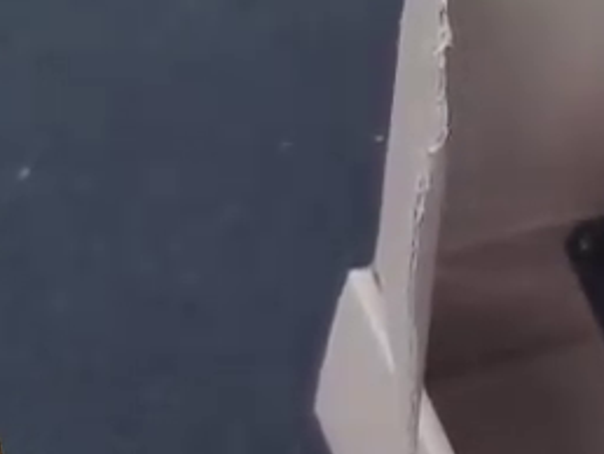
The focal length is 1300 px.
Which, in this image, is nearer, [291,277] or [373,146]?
[291,277]

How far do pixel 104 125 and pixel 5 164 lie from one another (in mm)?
40

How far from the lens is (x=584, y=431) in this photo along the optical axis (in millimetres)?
414

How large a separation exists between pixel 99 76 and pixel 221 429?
146 mm

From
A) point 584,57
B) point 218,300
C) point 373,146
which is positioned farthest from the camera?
point 373,146

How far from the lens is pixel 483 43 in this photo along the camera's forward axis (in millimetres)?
292

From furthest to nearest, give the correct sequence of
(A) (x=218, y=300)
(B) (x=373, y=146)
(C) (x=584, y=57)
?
(B) (x=373, y=146) → (A) (x=218, y=300) → (C) (x=584, y=57)

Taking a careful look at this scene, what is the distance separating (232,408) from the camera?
1.337 ft

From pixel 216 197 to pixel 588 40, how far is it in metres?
0.178

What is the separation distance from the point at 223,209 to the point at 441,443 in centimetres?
15.9

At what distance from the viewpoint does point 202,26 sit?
0.489m

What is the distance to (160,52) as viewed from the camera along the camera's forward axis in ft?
1.574

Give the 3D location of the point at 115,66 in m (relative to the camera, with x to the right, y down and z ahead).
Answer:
(-0.071, -0.060, 0.474)

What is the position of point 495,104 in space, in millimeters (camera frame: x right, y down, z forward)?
(46, -30, 309)

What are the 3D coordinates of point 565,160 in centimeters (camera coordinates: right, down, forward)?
(6.9, -1.8, 33.5)

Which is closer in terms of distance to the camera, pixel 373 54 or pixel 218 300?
pixel 218 300

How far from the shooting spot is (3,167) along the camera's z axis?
44.4cm

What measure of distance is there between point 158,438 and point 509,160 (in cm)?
14.7

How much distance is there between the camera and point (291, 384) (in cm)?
41.5

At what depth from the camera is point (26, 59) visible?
471 millimetres

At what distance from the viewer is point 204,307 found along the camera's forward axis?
1.396 feet

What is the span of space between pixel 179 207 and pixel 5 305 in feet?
0.234
